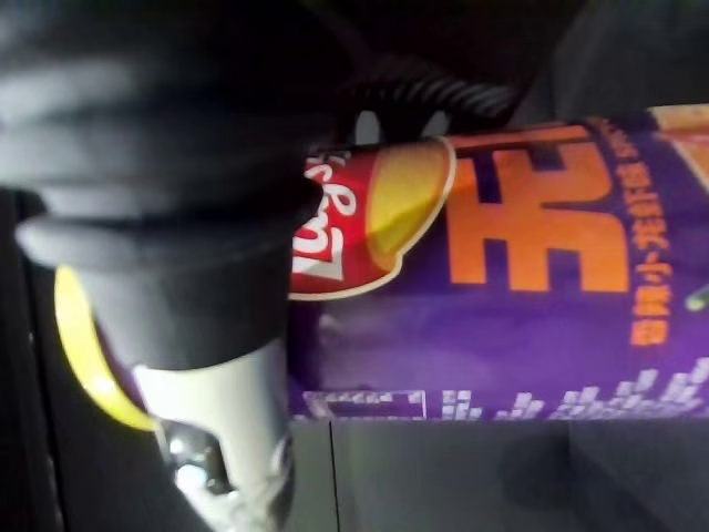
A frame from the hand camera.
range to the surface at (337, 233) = 0.074m
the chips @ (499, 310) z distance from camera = 0.069m
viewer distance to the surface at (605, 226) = 0.067m
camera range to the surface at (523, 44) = 0.083m
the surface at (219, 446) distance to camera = 0.065m
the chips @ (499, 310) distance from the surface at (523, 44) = 0.068m
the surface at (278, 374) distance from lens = 0.067m
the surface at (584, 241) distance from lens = 0.067m
